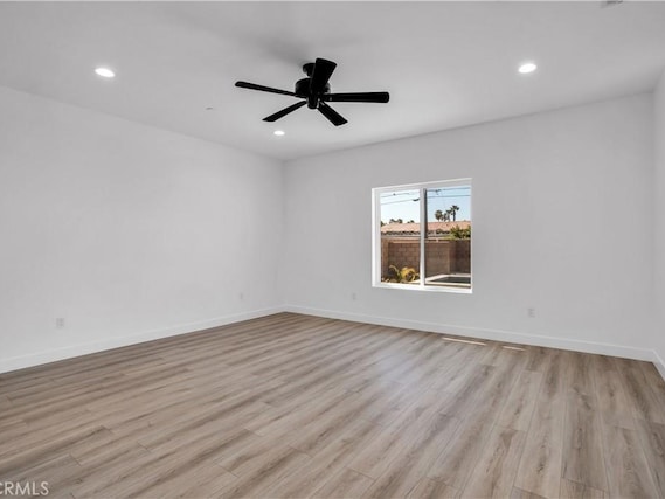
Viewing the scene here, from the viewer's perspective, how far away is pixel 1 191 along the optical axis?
3.50 m

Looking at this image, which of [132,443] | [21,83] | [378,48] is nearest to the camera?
[132,443]

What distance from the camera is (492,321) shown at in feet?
14.4

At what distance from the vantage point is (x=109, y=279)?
13.9ft

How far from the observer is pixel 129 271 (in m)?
4.43

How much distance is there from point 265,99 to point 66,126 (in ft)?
7.28

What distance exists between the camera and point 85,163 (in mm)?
4060

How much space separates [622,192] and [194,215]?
532 centimetres

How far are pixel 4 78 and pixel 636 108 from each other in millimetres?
6233

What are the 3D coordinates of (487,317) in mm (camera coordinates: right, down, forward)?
(2008, 876, 4420)

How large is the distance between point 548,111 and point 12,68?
5.40 m

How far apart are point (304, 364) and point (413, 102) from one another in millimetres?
3033

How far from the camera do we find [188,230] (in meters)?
5.07

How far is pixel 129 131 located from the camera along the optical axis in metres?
4.41

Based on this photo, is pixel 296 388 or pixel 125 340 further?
pixel 125 340

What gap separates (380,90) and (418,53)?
713 mm

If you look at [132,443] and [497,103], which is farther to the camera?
[497,103]

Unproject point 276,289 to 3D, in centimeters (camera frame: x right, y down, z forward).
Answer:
(-102, 73, 642)

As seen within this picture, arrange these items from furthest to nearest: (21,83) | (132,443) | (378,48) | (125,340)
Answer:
(125,340) > (21,83) > (378,48) > (132,443)

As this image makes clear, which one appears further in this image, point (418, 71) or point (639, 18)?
point (418, 71)

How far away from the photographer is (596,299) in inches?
147

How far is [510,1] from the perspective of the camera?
7.20 ft

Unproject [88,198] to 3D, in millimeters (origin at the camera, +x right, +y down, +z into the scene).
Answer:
(-2795, -588, 4083)
